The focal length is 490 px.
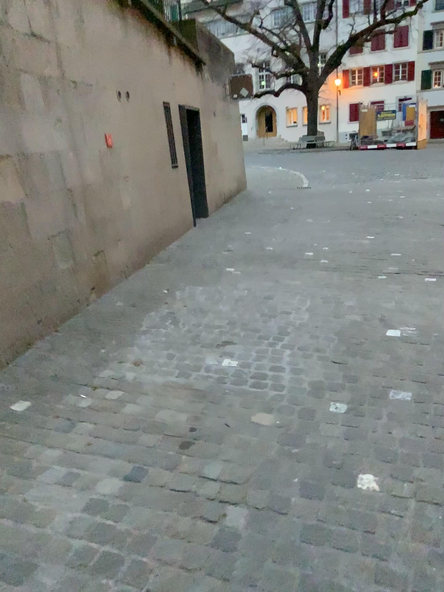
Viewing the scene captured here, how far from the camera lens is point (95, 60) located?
4641 millimetres

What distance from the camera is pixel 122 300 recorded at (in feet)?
14.0

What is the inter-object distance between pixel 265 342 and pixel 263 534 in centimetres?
167

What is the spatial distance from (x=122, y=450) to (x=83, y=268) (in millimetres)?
2302

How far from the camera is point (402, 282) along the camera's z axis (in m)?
4.41

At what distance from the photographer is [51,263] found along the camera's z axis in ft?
12.0

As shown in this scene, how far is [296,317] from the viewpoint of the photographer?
3.74m

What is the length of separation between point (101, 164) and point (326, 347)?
279 centimetres

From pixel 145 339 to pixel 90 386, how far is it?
2.27 ft

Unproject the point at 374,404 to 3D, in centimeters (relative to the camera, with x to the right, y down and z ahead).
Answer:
(79, 59, 250)

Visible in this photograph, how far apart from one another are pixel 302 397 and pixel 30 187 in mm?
2349

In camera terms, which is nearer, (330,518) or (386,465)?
(330,518)

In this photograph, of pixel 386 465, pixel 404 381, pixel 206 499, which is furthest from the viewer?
pixel 404 381

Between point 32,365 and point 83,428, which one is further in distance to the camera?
point 32,365

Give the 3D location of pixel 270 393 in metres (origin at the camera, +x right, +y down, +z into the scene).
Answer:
(0.27, 0.56, 2.64)

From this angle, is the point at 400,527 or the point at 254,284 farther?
the point at 254,284

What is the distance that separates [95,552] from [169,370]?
1368mm

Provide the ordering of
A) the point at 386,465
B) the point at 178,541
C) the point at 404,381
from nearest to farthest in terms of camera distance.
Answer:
1. the point at 178,541
2. the point at 386,465
3. the point at 404,381

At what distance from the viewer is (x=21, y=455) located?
7.12 feet

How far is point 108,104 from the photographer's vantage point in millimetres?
4906

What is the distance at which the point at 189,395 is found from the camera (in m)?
2.65

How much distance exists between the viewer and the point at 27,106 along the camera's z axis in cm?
345

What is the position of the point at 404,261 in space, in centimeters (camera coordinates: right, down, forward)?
(188, -29, 499)
